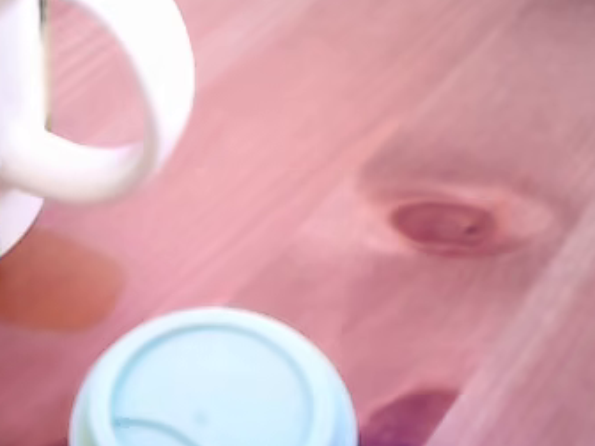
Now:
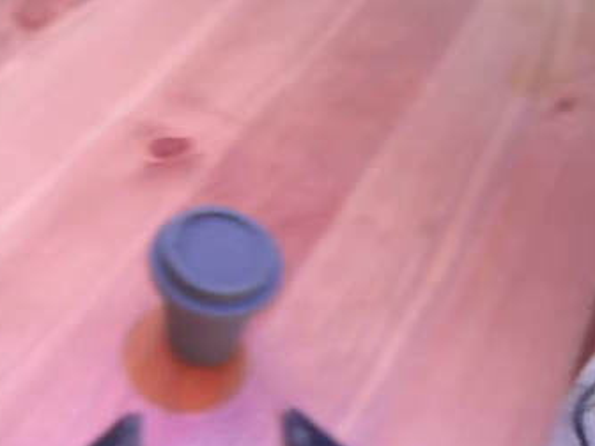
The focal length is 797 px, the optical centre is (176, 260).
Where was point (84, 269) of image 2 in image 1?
out of view
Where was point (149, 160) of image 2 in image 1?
out of view
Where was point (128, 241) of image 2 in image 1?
out of view
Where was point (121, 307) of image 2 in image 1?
out of view
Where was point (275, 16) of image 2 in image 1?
out of view
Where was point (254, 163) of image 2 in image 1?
out of view
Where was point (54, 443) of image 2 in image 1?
out of view
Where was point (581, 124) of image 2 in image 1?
out of view
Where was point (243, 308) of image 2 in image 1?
out of view
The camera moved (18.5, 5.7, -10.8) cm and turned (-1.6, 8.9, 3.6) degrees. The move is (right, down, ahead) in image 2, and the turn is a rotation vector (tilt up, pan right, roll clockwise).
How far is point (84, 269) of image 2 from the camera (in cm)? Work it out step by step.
Same point in image 1: out of view, so can't triangulate
Estimated depth ≈ 25.4 cm
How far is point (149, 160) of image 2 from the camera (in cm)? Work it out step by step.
Same point in image 1: out of view, so can't triangulate
Estimated depth ≈ 28.7 cm
